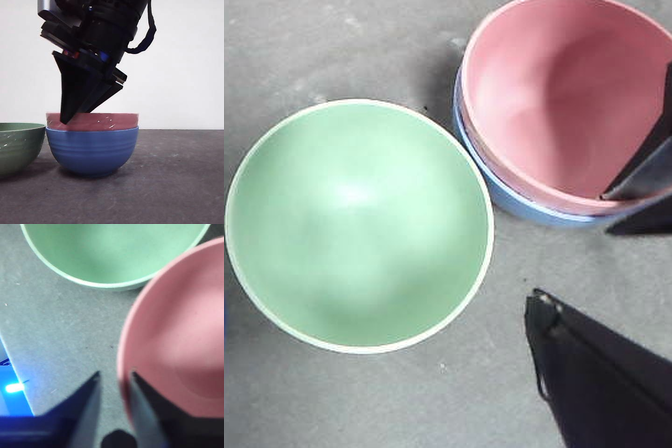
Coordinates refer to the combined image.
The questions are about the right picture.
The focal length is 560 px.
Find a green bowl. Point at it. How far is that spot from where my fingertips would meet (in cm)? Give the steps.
Where the fingertips would meet: at (376, 309), depth ≈ 13.3 cm
Green bowl: at (357, 228), depth ≈ 39.5 cm
Ahead = object depth − fingertip depth = 39.5 − 13.3 = 26.2 cm
Right of the fingertips ≈ -1.4 cm
Down from the fingertips ≈ -0.4 cm
Distance = √(ahead² + right² + down²) = √(26.2² + (-1.4)² + (-0.4)²) = 26.2 cm
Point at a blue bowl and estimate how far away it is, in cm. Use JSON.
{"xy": [516, 202], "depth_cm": 34.3}
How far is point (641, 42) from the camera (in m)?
0.363
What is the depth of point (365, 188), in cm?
39.5
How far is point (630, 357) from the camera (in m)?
0.096
